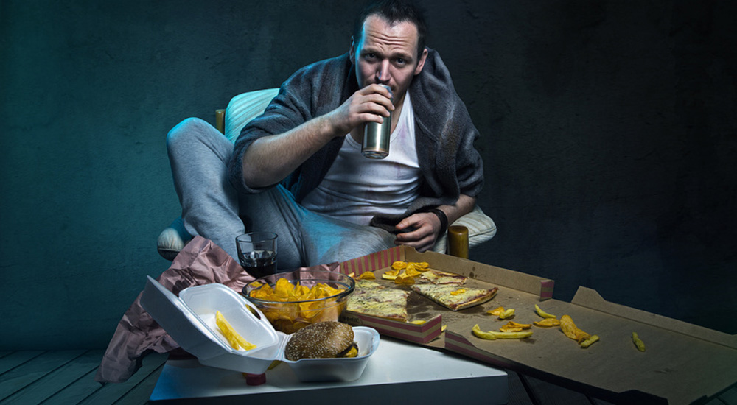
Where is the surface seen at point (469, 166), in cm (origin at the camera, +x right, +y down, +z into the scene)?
(37, -13, 190)

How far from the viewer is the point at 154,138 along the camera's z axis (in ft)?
8.02

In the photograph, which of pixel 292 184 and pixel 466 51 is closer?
pixel 292 184

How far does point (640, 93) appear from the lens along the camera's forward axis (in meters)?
2.68

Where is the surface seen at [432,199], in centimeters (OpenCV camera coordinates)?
(23, -1, 184)

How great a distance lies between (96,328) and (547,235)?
2372 mm

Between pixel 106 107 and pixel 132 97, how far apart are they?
0.12 meters

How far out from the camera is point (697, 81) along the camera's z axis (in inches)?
104

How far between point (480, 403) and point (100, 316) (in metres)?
2.29

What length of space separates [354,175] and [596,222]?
63.8 inches

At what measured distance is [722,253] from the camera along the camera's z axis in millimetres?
2787

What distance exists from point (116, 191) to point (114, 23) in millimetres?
771

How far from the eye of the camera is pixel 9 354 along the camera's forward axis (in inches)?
96.0

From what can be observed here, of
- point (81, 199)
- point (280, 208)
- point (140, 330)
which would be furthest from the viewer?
point (81, 199)

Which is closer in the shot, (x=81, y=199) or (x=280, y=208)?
(x=280, y=208)

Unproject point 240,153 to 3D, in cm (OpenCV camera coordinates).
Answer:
(-39, -15, 158)

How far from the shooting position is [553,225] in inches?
109

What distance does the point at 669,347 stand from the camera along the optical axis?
91 centimetres

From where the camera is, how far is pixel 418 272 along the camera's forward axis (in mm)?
1319

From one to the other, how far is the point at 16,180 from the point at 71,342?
2.72 ft

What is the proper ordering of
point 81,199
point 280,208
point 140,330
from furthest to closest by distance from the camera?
1. point 81,199
2. point 280,208
3. point 140,330

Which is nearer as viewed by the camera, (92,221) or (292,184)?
(292,184)

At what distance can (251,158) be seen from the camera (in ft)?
5.08
